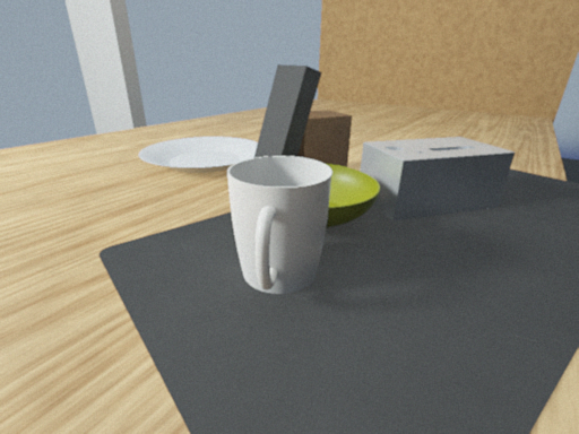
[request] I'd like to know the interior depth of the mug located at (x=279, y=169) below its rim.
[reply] 97 mm
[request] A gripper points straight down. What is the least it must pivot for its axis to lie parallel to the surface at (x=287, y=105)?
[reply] 17°
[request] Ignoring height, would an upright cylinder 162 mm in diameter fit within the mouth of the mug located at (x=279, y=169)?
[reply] no
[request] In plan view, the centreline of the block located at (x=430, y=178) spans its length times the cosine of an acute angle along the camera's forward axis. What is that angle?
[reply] 73°
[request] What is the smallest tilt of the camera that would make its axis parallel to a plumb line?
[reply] 64°
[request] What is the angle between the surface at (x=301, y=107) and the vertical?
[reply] 1°
